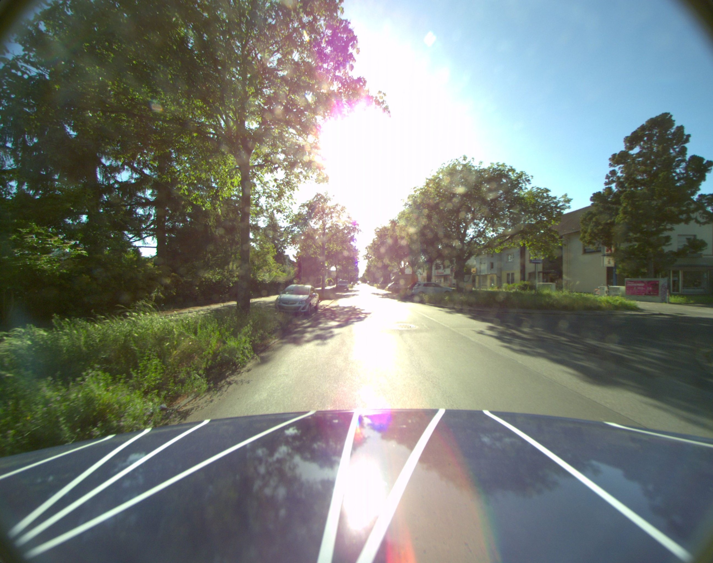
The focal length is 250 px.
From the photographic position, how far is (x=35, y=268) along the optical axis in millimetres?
6187

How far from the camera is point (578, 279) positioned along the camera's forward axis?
84.7 feet

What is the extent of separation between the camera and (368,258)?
4461 centimetres

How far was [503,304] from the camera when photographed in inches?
564

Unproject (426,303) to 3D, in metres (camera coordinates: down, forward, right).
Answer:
(1.36, 18.21, 5.00)

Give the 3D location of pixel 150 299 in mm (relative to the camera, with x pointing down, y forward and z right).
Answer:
(637, 10736, -8883)

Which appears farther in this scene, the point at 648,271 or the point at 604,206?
the point at 604,206

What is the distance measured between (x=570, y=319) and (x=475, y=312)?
3993mm

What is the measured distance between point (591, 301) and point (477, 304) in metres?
5.60

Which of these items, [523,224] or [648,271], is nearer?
[523,224]

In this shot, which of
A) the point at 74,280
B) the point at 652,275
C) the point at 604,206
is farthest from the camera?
the point at 604,206

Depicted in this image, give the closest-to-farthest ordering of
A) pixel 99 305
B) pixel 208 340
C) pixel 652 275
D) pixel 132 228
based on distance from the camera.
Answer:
pixel 208 340 → pixel 99 305 → pixel 132 228 → pixel 652 275

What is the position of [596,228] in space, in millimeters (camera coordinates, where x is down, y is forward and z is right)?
(-4233, 18974, 18080)

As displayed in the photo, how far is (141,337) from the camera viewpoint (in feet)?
14.5

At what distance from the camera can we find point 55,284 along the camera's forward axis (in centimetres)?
745

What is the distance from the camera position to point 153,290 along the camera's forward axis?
10.8 m

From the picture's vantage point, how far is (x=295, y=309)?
11.6m

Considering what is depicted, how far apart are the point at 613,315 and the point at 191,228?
2413 centimetres

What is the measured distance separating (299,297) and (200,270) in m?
10.1

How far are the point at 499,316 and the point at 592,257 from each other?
20.6 metres

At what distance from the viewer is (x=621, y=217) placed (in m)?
17.5

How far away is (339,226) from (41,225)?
64.2ft

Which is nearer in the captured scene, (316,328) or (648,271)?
(316,328)
